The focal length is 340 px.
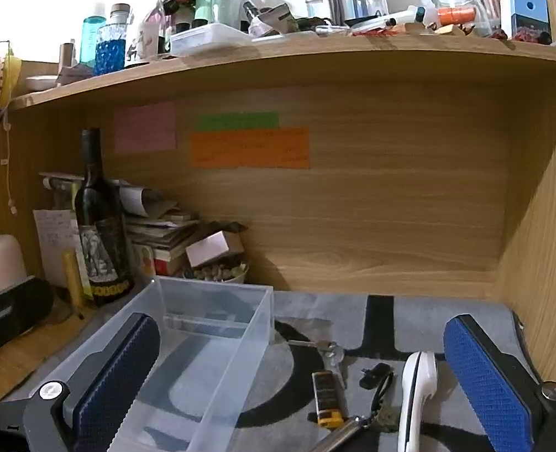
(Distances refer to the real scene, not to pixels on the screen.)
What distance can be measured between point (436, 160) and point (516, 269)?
20.5 centimetres

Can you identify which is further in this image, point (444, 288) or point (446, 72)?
point (444, 288)

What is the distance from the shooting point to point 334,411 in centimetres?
29.3

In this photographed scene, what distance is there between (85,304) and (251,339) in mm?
369

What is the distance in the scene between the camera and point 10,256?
40.0cm

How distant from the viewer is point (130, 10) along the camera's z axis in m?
0.389

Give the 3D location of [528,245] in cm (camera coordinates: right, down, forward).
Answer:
(32.9, 2.7, 36.2)

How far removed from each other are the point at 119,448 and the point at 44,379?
0.224 metres

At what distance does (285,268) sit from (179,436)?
361 mm

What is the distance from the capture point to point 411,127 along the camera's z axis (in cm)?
47.2

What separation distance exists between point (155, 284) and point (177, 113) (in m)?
0.310

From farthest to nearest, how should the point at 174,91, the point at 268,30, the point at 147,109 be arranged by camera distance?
the point at 147,109
the point at 174,91
the point at 268,30

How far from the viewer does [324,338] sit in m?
0.432

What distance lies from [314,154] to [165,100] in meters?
0.289

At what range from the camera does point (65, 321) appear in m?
0.478

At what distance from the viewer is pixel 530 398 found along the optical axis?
0.057 metres

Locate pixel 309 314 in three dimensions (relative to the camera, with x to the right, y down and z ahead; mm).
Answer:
(45, 129, 486)

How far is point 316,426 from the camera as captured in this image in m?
0.286

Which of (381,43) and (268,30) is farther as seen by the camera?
(268,30)

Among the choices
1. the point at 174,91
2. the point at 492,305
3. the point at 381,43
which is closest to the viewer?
the point at 381,43

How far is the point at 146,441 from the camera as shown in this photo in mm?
261

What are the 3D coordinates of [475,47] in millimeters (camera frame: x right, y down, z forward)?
(174, -160, 238)

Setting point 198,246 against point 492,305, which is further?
point 198,246
